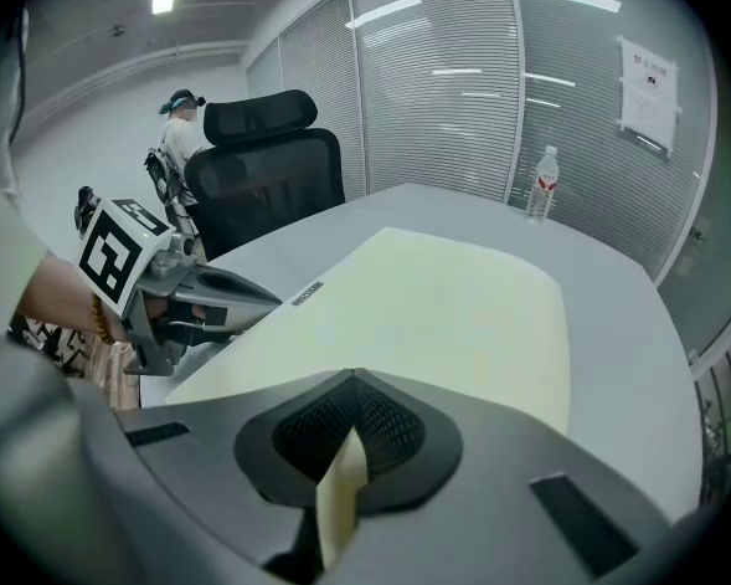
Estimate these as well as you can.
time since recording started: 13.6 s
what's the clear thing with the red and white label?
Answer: a plastic bottle
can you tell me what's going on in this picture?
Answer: grippers are being used at a light table with a big pale yellow sheet on it, with an office chair, a clear bottle and a person standing in the background.
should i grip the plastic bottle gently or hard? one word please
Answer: gently
Tell me the depth offset from the spot at 359,355 to the spot at 351,195. (in meters) Answer in a sentence.
Answer: Relative to the camera, the spot at 351,195 is deeper than the spot at 359,355 by 1.479 metres.
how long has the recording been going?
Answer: 13.6 seconds
What's the range from the camera to the black office chair at 268,168, in meters? Answer in a sentence.
Answer: The black office chair at 268,168 is at a depth of 0.453 metres.
Depth estimate for the spot at 184,244, please. (in meters) Answer in a sentence.
Answer: Seen from the camera, the spot at 184,244 lies at a depth of 0.131 metres.
